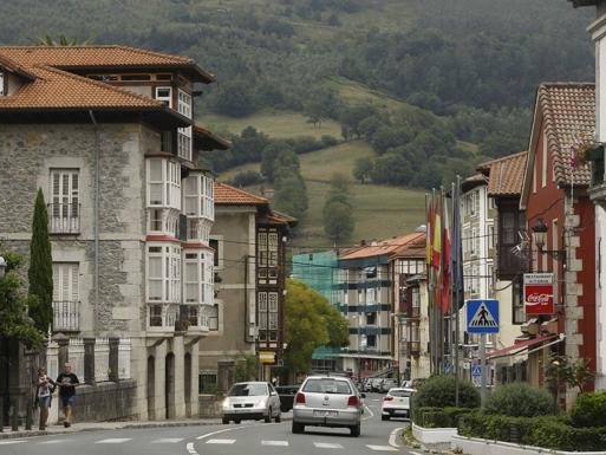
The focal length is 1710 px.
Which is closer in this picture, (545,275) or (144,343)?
(545,275)

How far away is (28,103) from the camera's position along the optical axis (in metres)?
62.7

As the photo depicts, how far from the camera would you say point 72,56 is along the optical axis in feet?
229

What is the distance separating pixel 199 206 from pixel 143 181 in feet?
23.8

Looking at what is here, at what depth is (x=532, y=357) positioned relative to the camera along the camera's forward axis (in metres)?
56.4

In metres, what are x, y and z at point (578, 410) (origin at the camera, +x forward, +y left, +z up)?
(26.21, -4.20, -2.79)

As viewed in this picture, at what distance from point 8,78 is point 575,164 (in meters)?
31.0

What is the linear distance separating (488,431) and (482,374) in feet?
13.6

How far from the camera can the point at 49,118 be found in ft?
209

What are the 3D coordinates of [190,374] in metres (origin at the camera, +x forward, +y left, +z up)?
(75.39, 4.94, -6.45)

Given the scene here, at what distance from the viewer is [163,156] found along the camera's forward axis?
65.1 m

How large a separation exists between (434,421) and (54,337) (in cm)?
2544

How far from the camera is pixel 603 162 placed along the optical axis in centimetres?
3470

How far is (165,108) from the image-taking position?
6329 cm

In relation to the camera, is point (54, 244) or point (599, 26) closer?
point (599, 26)

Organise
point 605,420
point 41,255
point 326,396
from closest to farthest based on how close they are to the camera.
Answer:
point 605,420, point 326,396, point 41,255

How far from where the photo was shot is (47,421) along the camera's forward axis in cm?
4802

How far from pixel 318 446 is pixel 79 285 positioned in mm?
31308

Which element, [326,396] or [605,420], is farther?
[326,396]

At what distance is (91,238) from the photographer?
211 ft

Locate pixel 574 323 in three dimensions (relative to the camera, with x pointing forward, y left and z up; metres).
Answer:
(48.03, -7.60, -2.68)

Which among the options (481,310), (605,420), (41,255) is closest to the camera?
(605,420)

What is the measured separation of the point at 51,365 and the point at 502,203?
27.7m
